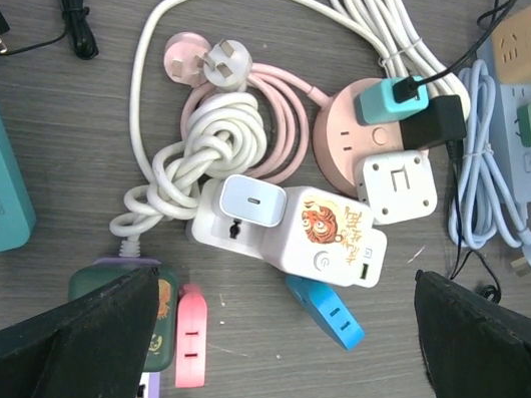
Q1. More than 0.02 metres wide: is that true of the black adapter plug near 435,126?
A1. Yes

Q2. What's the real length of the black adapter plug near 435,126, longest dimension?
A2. Around 0.050 metres

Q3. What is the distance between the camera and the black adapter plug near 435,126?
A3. Around 0.334 metres

